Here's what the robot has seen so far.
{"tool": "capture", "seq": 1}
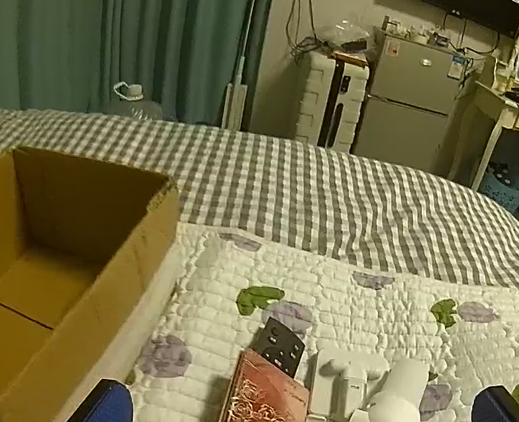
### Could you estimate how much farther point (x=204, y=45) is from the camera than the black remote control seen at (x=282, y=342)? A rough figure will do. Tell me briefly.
Depth difference is 1.83 m.

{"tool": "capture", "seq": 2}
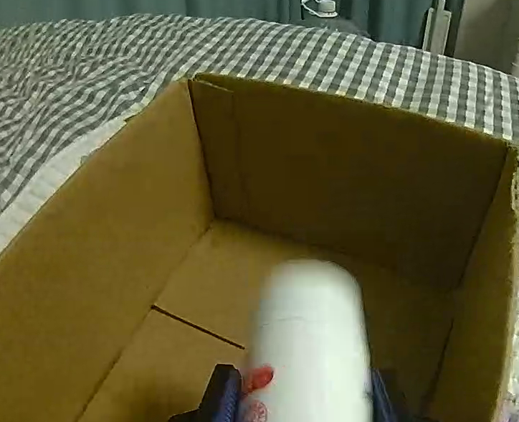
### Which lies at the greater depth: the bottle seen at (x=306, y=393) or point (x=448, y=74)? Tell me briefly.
Point (x=448, y=74) is the farther one.

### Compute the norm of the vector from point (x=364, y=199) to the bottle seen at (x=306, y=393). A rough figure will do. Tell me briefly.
Somewhere around 0.17 m.

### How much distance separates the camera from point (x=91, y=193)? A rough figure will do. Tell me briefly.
Somewhere near 0.20 m.

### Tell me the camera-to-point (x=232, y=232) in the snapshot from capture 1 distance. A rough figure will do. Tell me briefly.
0.43 m, roughly.

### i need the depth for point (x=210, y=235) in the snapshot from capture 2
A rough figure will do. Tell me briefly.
The depth is 0.31 m.

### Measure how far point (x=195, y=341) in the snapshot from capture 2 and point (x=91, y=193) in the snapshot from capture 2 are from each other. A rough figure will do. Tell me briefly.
It's about 0.11 m.

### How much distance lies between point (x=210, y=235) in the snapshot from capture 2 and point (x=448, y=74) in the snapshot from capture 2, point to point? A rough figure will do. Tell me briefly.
Approximately 0.32 m.

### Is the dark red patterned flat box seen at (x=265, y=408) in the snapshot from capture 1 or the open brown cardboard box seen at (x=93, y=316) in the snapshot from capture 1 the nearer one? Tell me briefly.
The open brown cardboard box is closer.

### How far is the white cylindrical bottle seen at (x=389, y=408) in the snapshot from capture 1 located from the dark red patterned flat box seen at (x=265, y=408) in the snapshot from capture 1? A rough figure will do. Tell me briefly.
About 0.09 m.

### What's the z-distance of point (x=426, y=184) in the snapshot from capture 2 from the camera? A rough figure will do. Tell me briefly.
The depth is 0.22 m.

